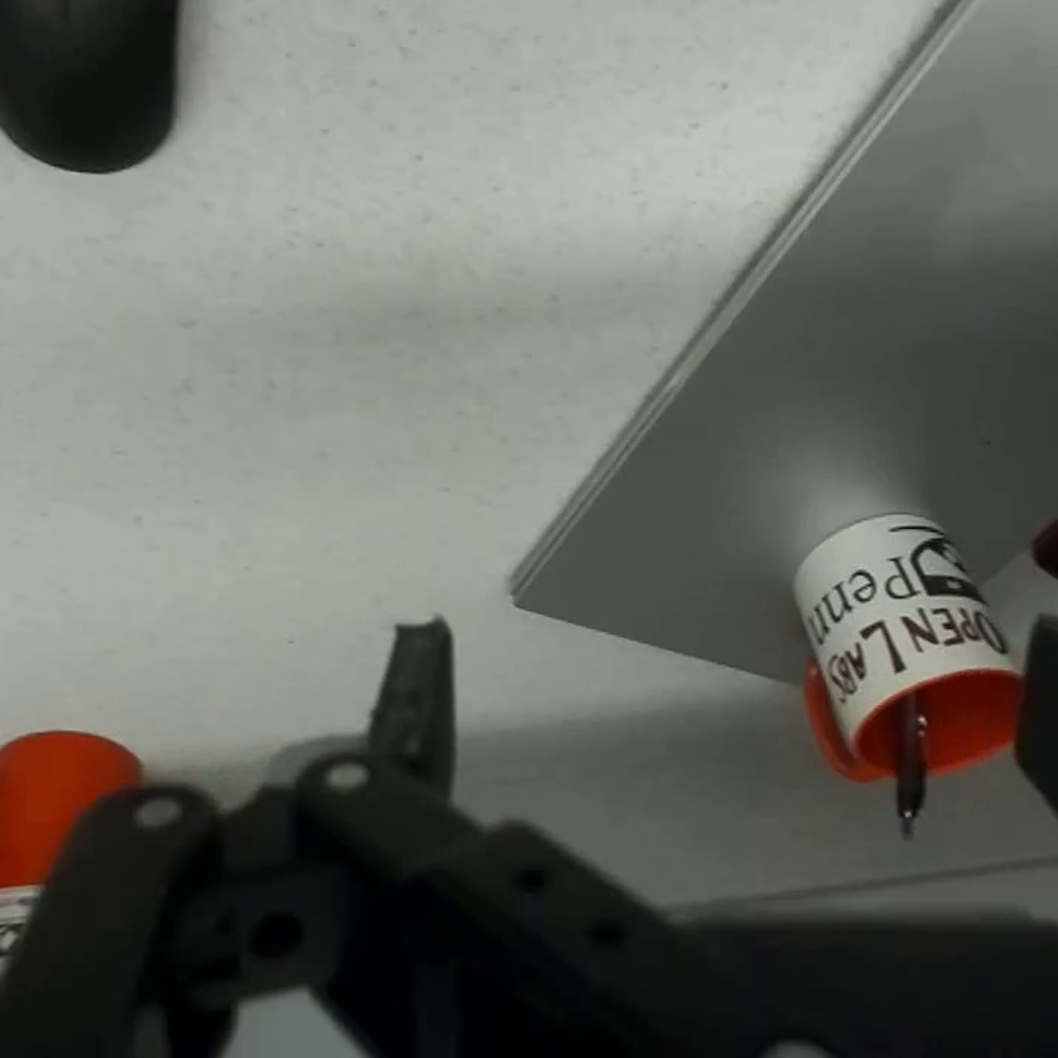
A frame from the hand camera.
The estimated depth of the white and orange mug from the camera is 491 millimetres.
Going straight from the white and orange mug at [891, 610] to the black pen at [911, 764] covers 77 millimetres.
